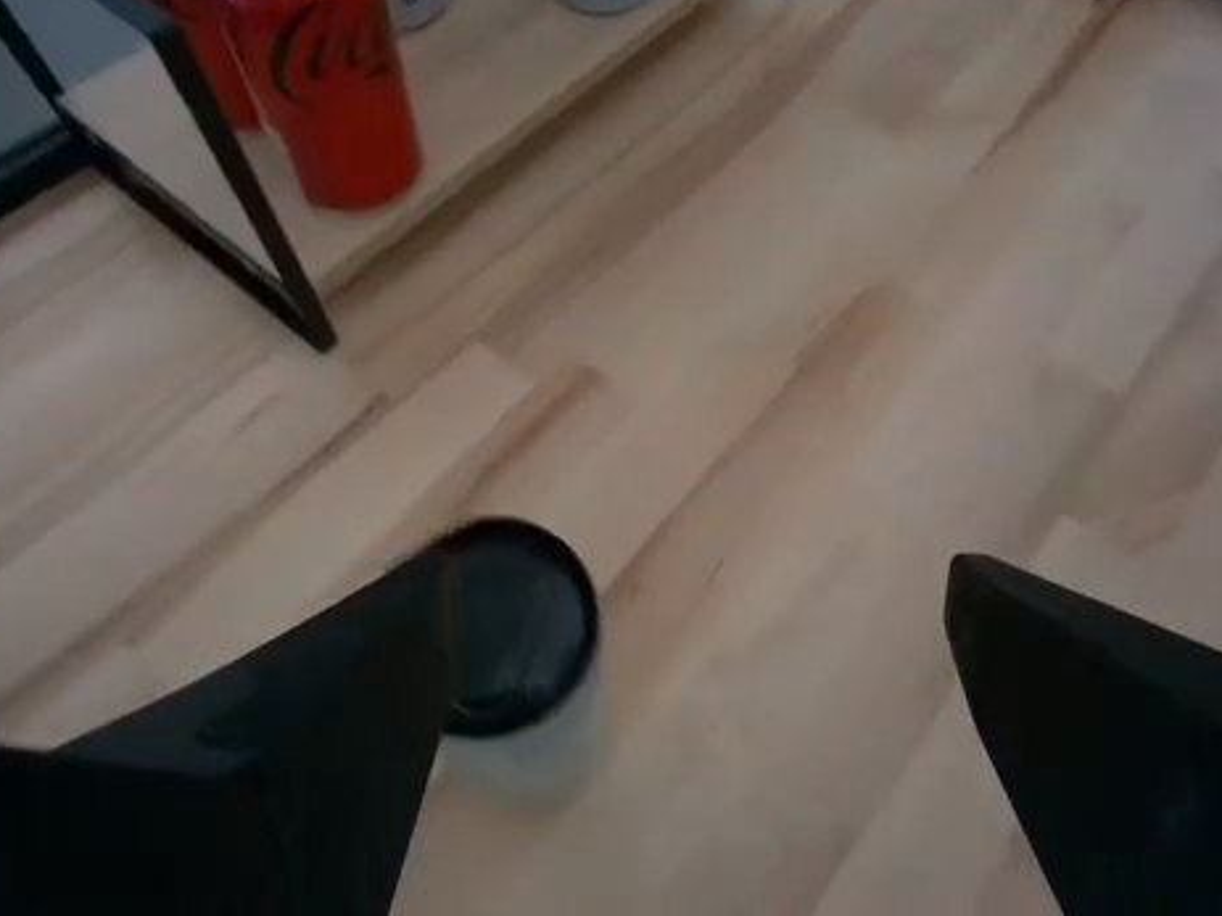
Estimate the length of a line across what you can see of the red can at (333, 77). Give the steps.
True size ≈ 6.1 cm
Opposite edges: (250, 95), (400, 64)
Apparent size = √((400 - 250)² + (95 - 64)²) = 153 px
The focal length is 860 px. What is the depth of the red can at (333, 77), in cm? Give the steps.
Depth = focal length · true size / apparent size = 860 · 6.1 / 153 = 34.3 cm
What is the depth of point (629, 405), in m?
0.42
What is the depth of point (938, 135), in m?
0.51
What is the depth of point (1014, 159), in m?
0.51
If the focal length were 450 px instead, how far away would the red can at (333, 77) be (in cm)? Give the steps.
Depth = focal length · true size / apparent size = 450 · 6.1 / 153 = 17.9 cm
